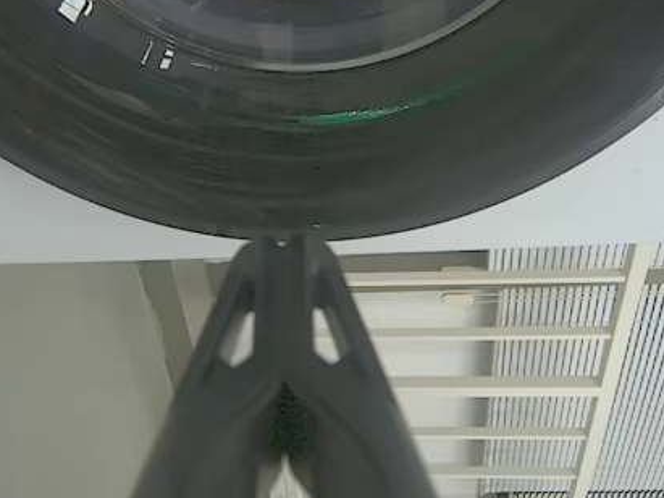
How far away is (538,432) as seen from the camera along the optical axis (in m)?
2.011

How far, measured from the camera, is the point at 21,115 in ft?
1.372

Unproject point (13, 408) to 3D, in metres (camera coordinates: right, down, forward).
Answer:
(-0.467, 0.236, 1.148)

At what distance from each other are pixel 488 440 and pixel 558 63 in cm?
181.8

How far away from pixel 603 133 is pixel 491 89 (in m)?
0.063

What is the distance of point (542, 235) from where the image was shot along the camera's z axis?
1.602 ft

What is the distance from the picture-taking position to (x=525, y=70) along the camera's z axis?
1.404 feet

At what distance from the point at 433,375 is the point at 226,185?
1.573 m

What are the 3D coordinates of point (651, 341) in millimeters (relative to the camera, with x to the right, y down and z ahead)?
(757, 219, 1924)

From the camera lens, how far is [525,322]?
1.850 m

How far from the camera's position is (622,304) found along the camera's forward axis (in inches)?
67.91

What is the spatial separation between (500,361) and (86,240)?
155.9cm

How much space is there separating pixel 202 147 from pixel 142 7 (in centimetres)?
8.8

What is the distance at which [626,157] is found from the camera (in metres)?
0.456

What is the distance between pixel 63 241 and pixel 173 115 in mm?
115

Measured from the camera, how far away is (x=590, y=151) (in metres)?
0.436

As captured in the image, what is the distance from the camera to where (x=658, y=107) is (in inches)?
16.41

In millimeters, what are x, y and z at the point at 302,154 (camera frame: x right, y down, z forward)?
(-17, -56, 465)
